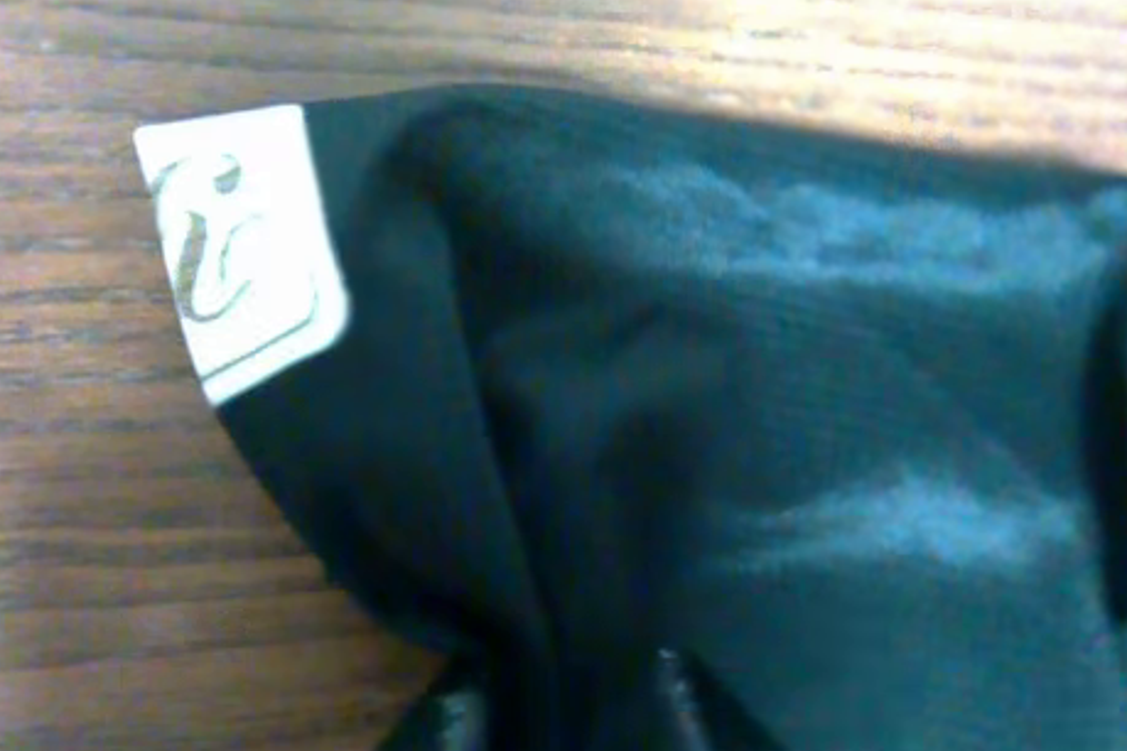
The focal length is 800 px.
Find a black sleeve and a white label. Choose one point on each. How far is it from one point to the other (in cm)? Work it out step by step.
Black sleeve: at (816, 457), depth ≈ 10.8 cm
White label: at (246, 246), depth ≈ 9.7 cm
Difference across the image ≈ 7.7 cm
Depth difference = 10.8 - 9.7 = 1.1 cm
Straight-line distance = sqrt(difference across the image^2 + depth difference^2) = sqrt(7.7^2 + 1.1^2) = 7.8 cm
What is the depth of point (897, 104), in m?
0.13
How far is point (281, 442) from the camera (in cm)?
9.5
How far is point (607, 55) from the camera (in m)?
0.12
